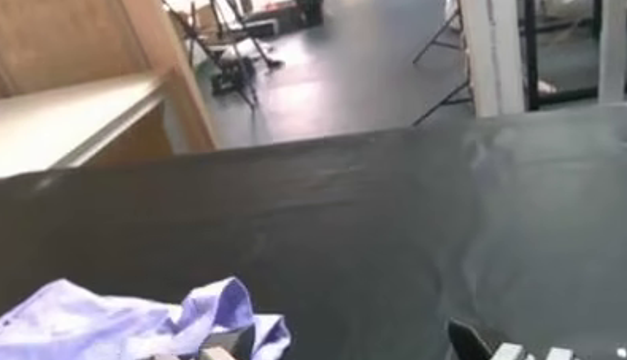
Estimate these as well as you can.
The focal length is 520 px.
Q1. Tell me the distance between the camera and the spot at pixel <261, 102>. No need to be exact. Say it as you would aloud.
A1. three hundred sixty-two centimetres

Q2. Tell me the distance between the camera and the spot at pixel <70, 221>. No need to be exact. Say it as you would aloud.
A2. seventy-one centimetres

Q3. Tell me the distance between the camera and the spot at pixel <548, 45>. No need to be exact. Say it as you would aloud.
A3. three hundred fifteen centimetres

